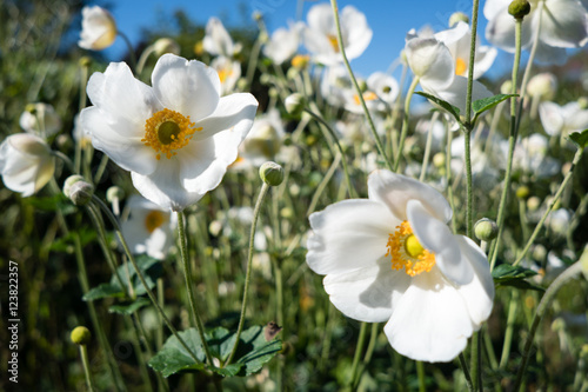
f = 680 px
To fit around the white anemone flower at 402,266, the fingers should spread 6.9 cm.
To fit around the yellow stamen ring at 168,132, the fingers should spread 2.5 cm.
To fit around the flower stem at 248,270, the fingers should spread 0.2 cm.
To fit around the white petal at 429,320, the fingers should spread 3.2 cm.
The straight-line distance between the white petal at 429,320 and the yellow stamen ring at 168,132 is 12.8 cm.
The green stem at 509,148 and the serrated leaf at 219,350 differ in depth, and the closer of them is the green stem.
